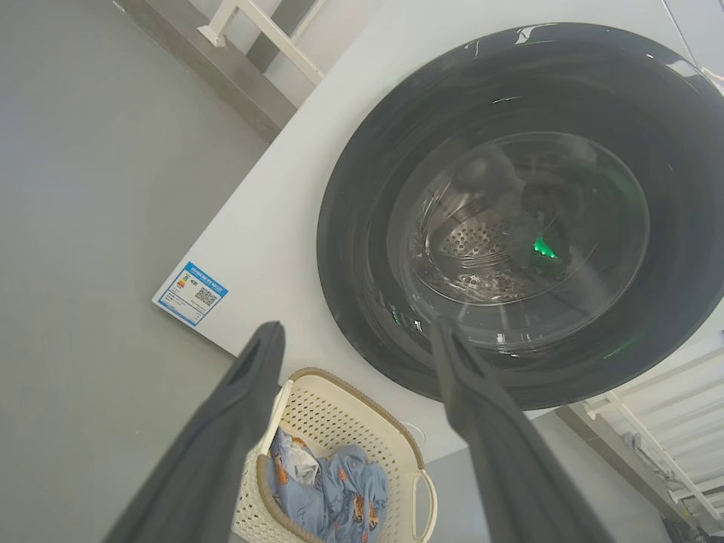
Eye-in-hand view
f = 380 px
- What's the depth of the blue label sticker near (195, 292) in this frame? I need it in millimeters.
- about 521mm
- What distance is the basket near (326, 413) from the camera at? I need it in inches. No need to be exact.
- about 23in
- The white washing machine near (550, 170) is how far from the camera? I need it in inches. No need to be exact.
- about 16in
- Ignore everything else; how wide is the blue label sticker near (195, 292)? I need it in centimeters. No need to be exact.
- about 6cm
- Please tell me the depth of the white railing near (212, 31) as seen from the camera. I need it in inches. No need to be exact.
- about 39in
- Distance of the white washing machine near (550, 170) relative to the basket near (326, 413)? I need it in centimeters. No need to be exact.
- about 47cm
